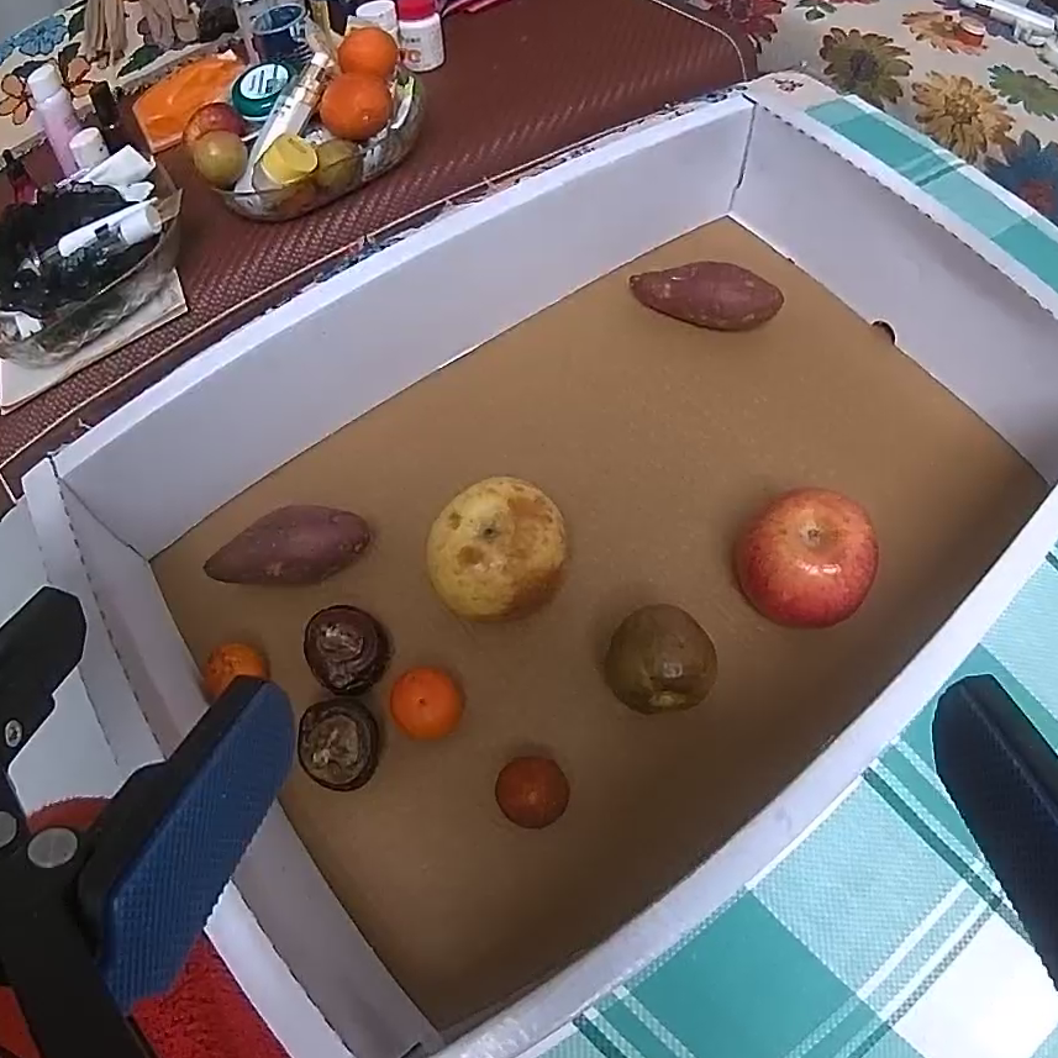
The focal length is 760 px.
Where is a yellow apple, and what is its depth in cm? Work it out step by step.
Location: (498, 547)
Edges: (496, 477), (496, 619)
Size in the image = 619 − 477 = 142 px
Real size ≈ 6.4 cm
Depth = focal length × real size ÷ size in the image = 760 × 6.4 ÷ 142 = 34.3 cm
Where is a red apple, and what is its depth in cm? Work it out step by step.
Location: (806, 558)
Edges: (758, 611), (861, 508)
Size in the image = √((861 − 758)² + (611 − 508)²) = 146 px
Real size ≈ 6.7 cm
Depth = focal length × real size ÷ size in the image = 760 × 6.7 ÷ 146 = 34.9 cm
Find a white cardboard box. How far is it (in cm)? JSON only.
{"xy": [1019, 357], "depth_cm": 39.0}
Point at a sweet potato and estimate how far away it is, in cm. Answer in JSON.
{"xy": [299, 541], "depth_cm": 34.3}
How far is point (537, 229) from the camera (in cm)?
40.9
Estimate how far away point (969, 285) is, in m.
0.39
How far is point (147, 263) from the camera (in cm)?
53.6
